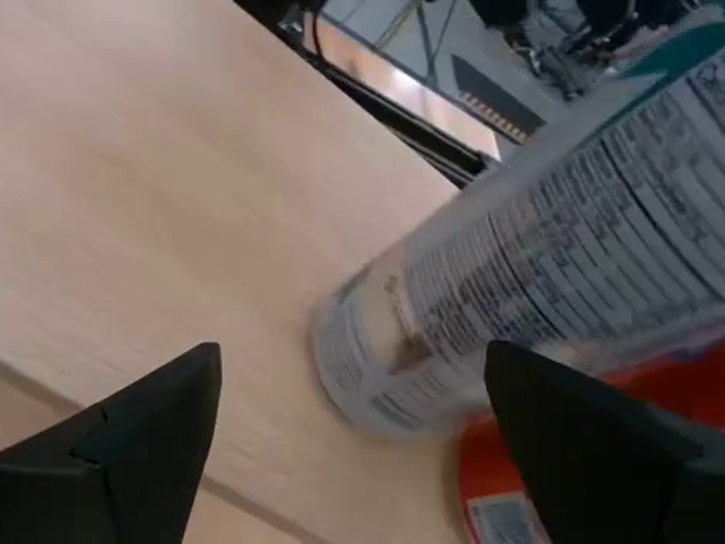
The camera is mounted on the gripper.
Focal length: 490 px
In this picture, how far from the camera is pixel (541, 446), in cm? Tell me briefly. From where the picture was taken, pixel (541, 446) is about 8.9 centimetres away.
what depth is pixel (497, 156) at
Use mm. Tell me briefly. In camera coordinates, pixel (497, 156) has a depth of 690 millimetres.
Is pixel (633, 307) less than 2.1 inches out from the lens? no
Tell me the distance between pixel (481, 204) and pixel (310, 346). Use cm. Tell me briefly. Between pixel (481, 204) and pixel (310, 346), the distance is 7.3 centimetres.
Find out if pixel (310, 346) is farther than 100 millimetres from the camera yes
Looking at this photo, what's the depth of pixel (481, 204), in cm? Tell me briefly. The camera is separated from pixel (481, 204) by 12.4 centimetres.
